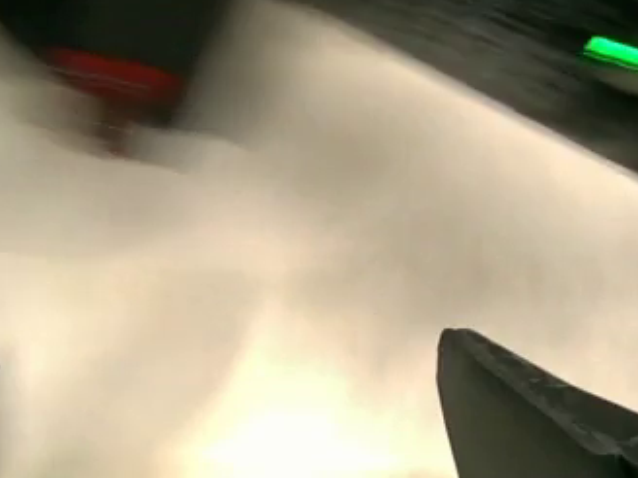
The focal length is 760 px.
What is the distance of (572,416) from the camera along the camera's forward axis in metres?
0.100

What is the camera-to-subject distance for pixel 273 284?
0.923ft

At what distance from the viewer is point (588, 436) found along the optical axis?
9.3 centimetres

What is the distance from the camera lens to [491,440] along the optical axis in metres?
0.123

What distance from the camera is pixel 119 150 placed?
0.264 meters

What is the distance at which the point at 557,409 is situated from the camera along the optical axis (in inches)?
4.06
